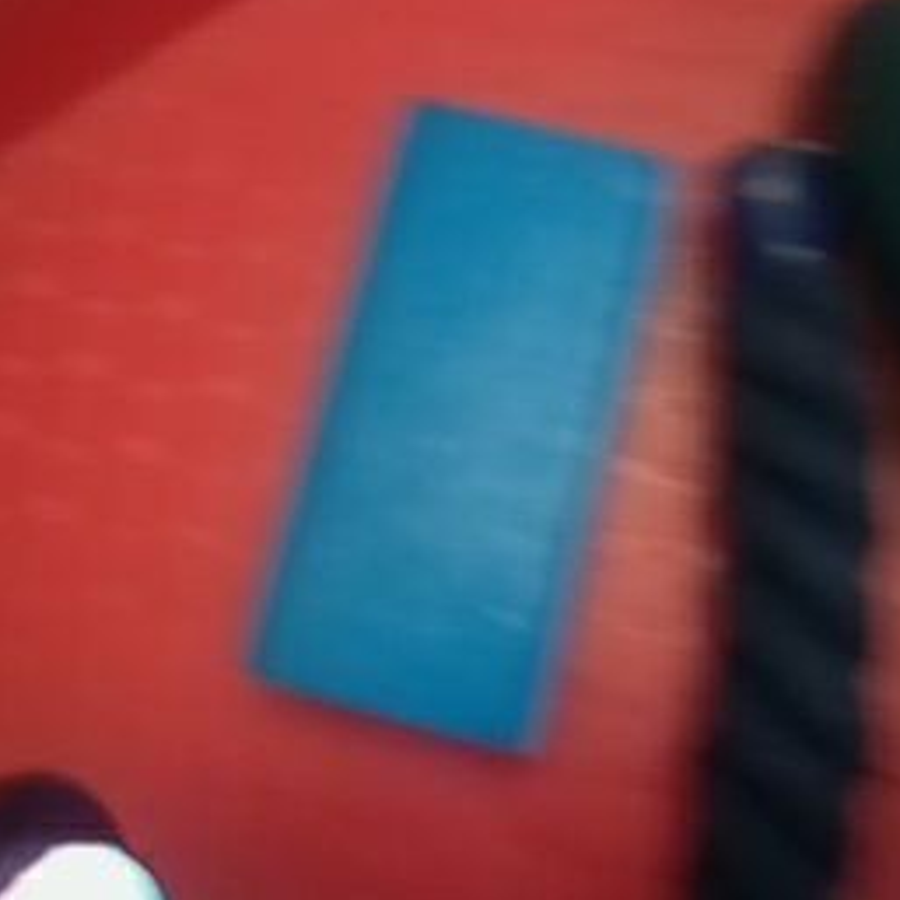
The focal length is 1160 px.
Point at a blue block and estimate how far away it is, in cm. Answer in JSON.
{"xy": [467, 421], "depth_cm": 11.5}
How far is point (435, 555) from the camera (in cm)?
11.3
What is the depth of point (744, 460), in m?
0.114
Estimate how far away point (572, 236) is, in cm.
11.8
